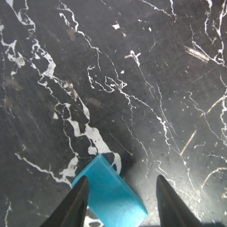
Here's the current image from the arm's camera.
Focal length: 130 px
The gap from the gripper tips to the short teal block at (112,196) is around 0.5 inches.
